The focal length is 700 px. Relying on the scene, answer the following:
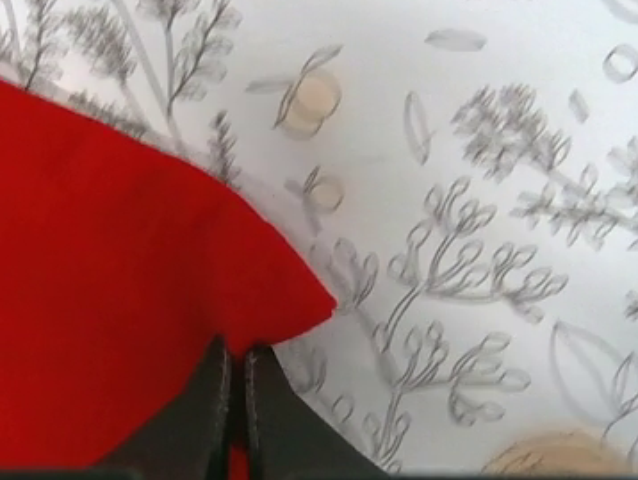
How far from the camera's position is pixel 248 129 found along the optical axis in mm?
146

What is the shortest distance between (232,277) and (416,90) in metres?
0.05

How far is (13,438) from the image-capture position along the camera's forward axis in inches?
6.01

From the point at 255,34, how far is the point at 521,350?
0.288 feet

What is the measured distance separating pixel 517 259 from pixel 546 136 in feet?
0.09

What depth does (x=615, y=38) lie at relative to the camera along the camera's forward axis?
0.478ft

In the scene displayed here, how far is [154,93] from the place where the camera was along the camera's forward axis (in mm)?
144

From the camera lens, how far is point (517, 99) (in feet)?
0.48

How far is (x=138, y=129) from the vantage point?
0.14m

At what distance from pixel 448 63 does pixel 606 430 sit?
8.7 centimetres

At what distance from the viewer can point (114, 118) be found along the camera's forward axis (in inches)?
5.70

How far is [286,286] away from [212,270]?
0.052 feet

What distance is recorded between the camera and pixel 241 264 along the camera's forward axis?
14.8cm

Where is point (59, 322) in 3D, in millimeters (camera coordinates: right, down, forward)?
(-57, 18, 149)

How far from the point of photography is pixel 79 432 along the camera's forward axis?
15.3cm

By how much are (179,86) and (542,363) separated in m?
0.10

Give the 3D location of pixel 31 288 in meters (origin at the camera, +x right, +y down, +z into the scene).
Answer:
(-0.063, 0.010, 0.148)

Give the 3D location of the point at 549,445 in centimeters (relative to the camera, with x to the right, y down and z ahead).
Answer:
(5.1, 4.6, 16.0)
